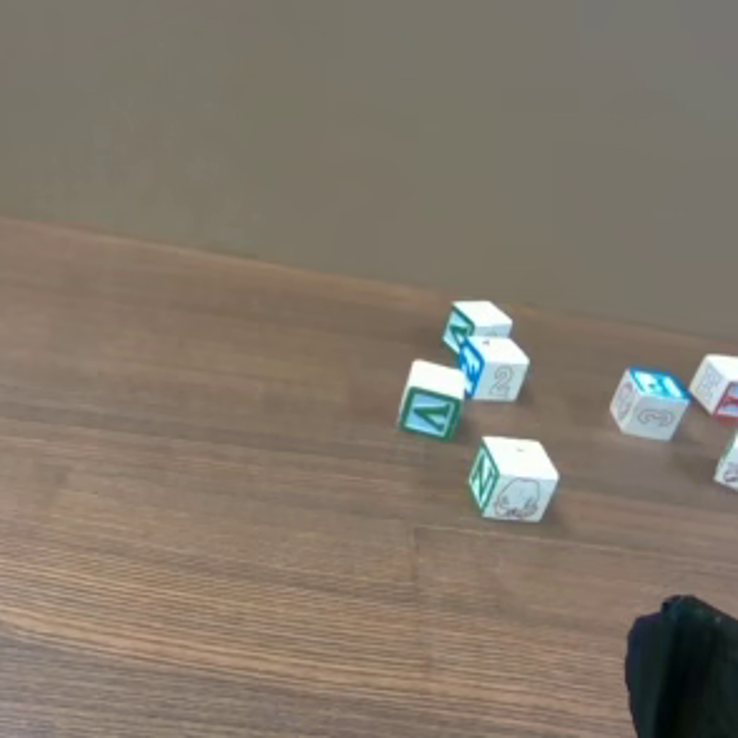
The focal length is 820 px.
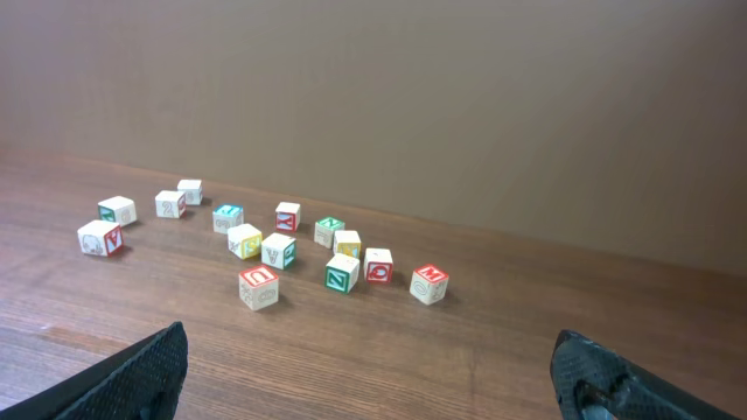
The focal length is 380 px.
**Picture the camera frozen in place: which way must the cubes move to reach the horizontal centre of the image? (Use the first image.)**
left

